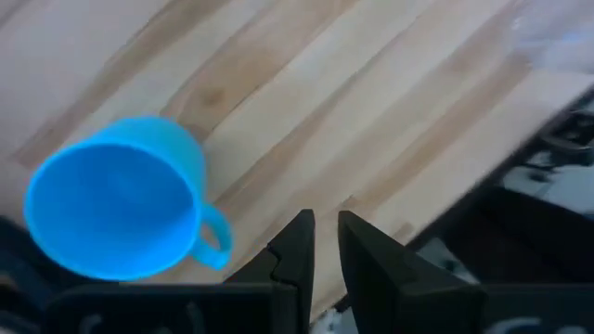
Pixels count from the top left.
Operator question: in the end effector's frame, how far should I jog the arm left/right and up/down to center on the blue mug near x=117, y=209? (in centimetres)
left by 15.3 cm, down by 5.3 cm
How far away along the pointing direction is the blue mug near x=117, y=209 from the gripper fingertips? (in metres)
0.111 m
